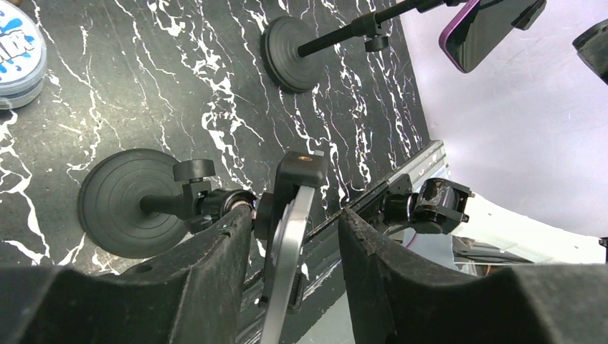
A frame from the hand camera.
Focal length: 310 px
Distance from the fingertips to the phone: 0.251m.
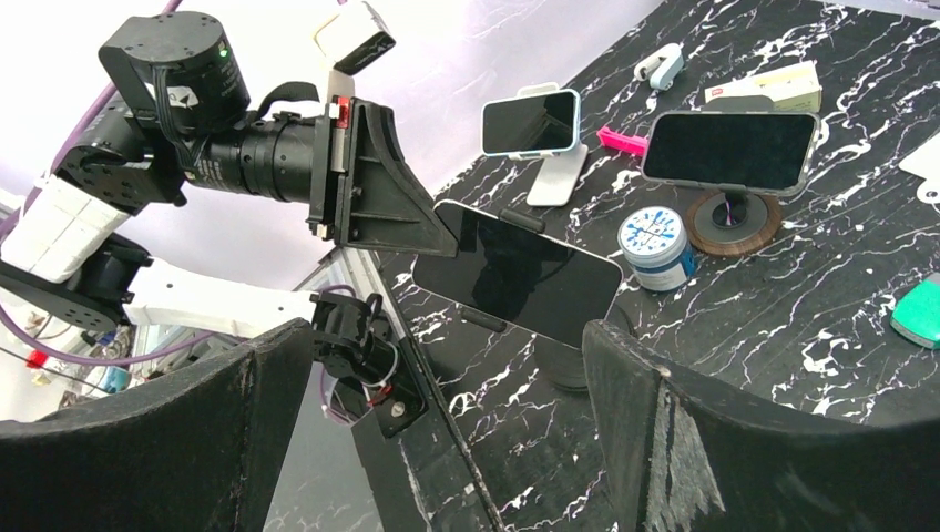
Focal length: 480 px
Distance from the fingertips to the glossy black-screened phone near 533,282: 0.219m.
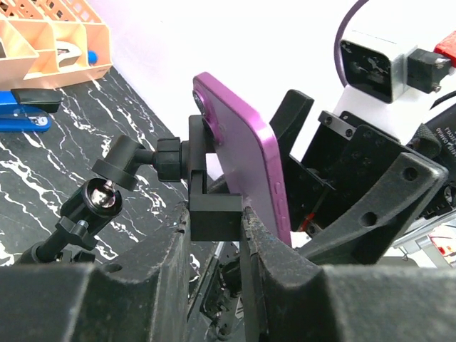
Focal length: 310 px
Distance from the fingertips to the blue stapler: 0.378m.
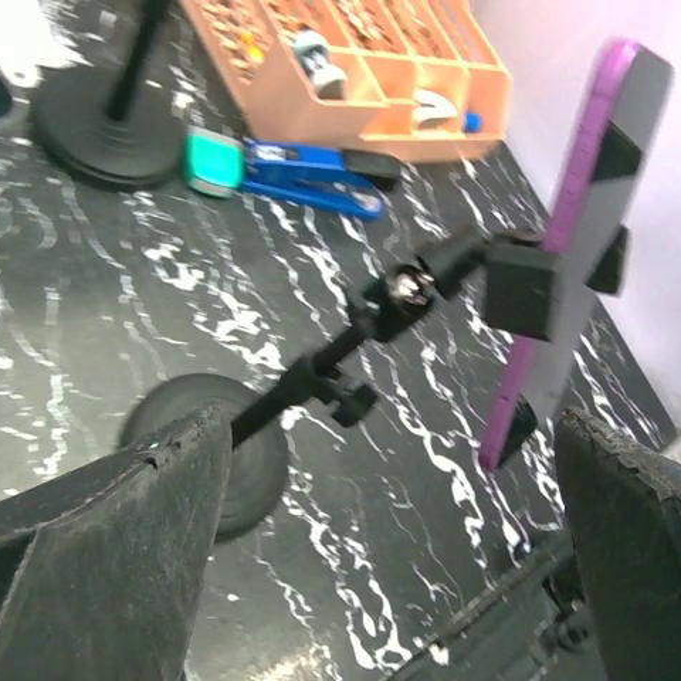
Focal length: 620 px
Distance from the fingertips to the phone near 630,78: 0.114m.
